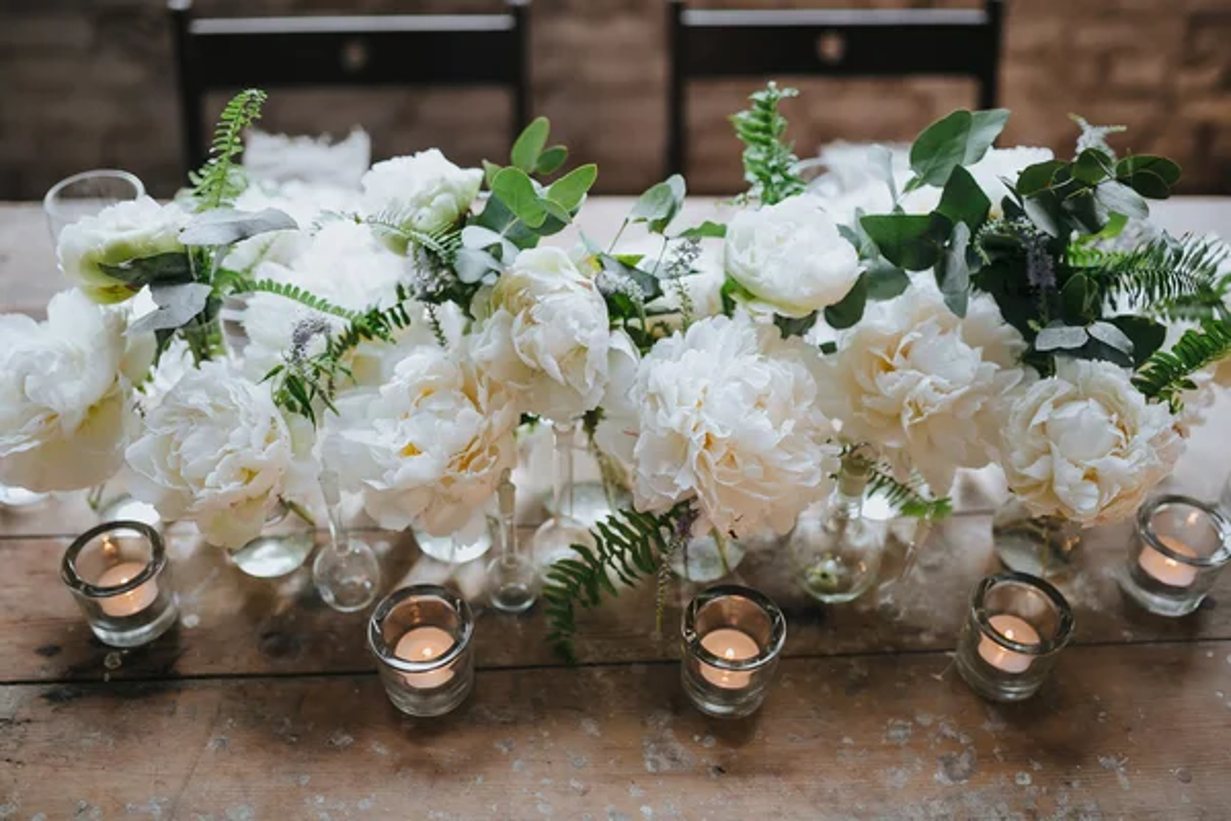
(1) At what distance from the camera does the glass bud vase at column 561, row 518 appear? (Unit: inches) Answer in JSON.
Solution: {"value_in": 46.5}
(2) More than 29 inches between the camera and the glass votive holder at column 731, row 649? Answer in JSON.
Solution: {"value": true}
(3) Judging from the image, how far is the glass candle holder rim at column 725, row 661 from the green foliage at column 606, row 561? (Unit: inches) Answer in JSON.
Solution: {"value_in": 3.5}
